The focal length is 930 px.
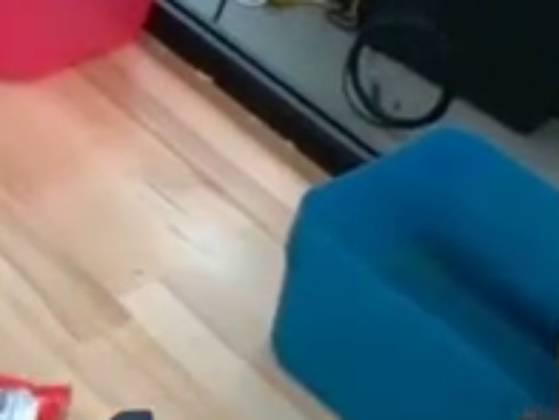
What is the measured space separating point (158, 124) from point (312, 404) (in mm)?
184

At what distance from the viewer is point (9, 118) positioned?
0.43 metres

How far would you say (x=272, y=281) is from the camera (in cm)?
40.0

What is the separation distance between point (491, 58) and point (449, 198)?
7.183 ft

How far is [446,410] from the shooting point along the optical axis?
0.31 meters

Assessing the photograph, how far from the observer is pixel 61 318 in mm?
342

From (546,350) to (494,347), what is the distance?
0.02 metres

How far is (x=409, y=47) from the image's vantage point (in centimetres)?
258.1

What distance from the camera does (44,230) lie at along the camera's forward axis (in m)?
0.38

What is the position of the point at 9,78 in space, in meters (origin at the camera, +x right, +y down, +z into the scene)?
(-0.132, -0.064, 0.456)

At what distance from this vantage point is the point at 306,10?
2.75 meters

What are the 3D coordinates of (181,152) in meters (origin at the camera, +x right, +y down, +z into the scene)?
(-0.049, -0.027, 0.458)

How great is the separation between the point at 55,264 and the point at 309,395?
0.370 feet

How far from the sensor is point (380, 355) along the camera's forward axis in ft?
1.06

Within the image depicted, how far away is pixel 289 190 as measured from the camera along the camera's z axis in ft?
1.52

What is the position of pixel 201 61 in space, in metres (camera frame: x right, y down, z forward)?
(-0.044, -0.082, 0.525)
